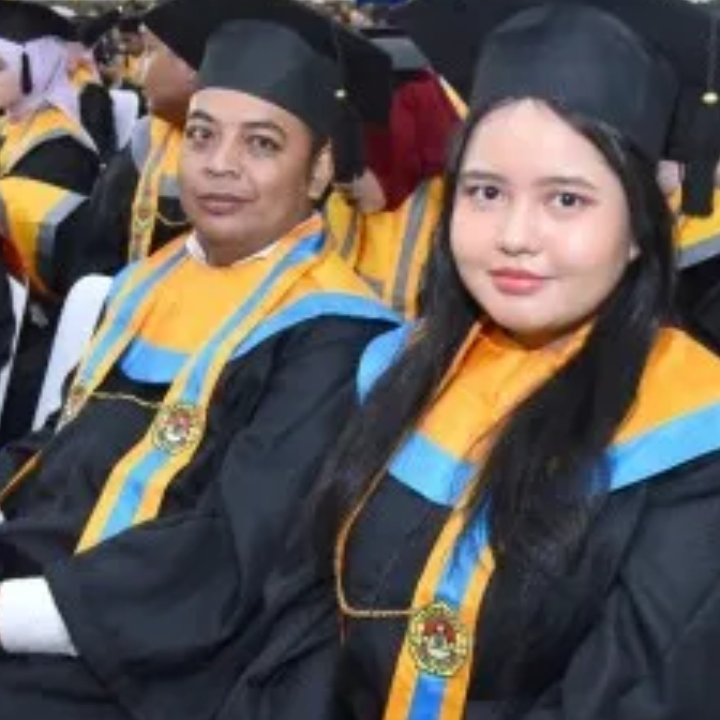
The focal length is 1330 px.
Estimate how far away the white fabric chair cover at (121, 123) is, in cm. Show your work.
Endpoints: (125, 88), (123, 149)
Physical size ~ 32.5 cm
Size in the image = sqrt((125 - 123)**2 + (149 - 88)**2) = 61 px
Distance = focal length * physical size / size in the image = 1330 * 32.5 / 61 = 708.6 cm
